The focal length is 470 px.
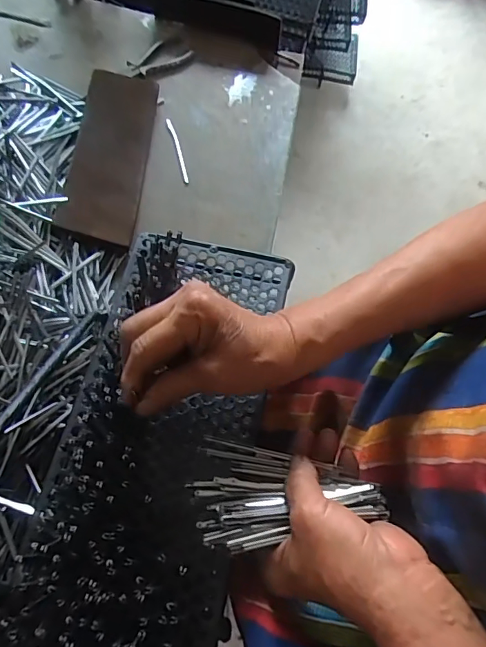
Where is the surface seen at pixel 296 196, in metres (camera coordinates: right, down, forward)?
(0.137, -0.325, 1.219)

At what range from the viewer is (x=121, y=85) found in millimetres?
607

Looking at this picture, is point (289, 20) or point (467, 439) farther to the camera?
point (289, 20)

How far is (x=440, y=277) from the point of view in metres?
0.32

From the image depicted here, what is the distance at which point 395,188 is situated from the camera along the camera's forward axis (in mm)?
1292

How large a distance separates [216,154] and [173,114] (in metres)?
0.09

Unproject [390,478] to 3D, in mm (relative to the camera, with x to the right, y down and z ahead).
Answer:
(110, 116, 355)

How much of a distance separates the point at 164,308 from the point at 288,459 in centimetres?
14.0

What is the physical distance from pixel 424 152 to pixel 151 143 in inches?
40.03

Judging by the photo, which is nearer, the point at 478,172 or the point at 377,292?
the point at 377,292

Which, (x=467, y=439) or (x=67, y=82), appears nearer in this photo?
(x=467, y=439)

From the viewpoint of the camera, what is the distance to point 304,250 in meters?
1.17

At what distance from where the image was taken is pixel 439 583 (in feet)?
0.85

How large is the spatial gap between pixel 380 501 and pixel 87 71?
641 mm

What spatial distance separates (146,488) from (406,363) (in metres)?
0.26

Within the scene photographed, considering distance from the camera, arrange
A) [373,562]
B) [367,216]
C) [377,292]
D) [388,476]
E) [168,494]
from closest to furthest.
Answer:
[373,562], [377,292], [388,476], [168,494], [367,216]

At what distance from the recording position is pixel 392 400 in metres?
0.40

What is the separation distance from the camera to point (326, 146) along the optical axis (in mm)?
1314

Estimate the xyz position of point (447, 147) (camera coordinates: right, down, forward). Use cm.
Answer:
(58.9, -50.8, 136.7)

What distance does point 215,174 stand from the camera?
58.6 centimetres

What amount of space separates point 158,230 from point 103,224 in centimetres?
6.0

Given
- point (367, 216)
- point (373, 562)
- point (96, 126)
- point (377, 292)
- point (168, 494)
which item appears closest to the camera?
point (373, 562)

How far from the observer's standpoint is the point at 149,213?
0.55 meters
